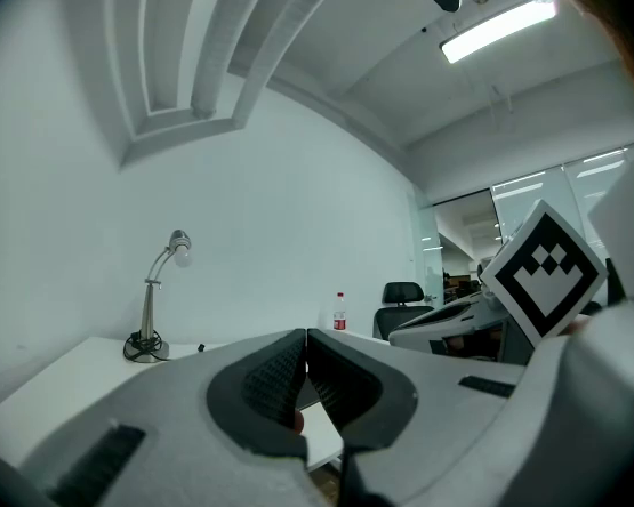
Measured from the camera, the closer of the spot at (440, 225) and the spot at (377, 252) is the spot at (377, 252).
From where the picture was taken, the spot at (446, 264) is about 4.4 m away.
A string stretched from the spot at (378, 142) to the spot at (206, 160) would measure 2.3 m.
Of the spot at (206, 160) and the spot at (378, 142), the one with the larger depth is the spot at (378, 142).
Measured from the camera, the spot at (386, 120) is 2.3 m away.
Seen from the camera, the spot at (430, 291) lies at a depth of 2.0 m.
